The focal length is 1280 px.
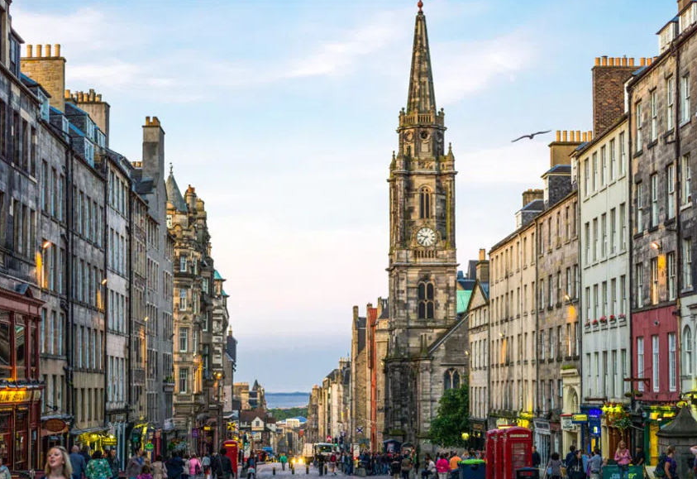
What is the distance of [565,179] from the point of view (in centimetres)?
6972

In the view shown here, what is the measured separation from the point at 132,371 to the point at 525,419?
72.5 feet

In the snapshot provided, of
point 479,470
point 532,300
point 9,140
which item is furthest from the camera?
point 532,300

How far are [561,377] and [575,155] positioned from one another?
11172mm

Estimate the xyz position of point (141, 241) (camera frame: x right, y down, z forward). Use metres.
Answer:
(-12.03, 0.14, 74.55)

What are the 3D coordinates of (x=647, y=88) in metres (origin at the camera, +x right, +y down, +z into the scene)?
(11.29, -5.71, 48.53)

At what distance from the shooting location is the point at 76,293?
55012 mm

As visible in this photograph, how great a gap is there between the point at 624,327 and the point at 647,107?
9344 millimetres

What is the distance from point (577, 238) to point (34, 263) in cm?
2820

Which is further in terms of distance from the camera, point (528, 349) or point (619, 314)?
point (528, 349)

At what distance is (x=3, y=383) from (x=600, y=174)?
2962 centimetres

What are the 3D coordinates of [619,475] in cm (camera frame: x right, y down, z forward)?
(892, 775, 4228)

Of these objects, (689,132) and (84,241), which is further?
(84,241)

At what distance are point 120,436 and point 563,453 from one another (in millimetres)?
22315

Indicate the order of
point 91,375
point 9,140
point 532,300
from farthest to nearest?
point 532,300 > point 91,375 > point 9,140

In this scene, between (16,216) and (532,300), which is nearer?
(16,216)

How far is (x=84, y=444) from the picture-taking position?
53.2 metres

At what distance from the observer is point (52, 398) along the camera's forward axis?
49724mm

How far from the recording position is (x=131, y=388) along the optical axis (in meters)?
69.4

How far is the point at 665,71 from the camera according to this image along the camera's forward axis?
1813 inches

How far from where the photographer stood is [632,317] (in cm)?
5098

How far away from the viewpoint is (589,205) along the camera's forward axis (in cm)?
5874

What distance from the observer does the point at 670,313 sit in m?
46.0
